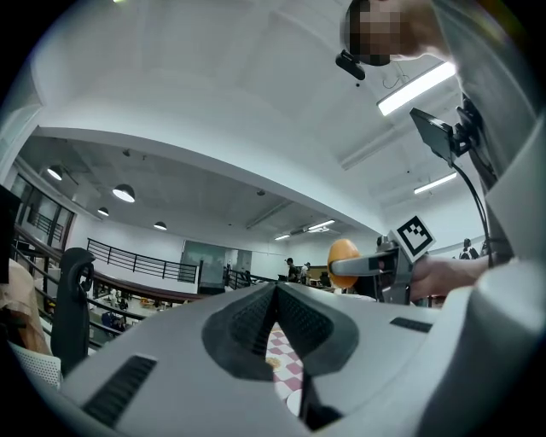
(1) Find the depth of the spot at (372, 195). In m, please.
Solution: I'd say 3.454 m.
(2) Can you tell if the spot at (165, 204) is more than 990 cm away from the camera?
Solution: No.
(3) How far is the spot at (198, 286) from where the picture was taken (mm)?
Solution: Approximately 4648 mm.
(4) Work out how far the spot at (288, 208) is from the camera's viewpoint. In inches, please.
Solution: 187.9 in.
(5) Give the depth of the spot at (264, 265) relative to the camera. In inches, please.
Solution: The spot at (264, 265) sits about 238.0 in away.
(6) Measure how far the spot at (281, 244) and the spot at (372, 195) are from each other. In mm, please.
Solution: They're about 4836 mm apart.
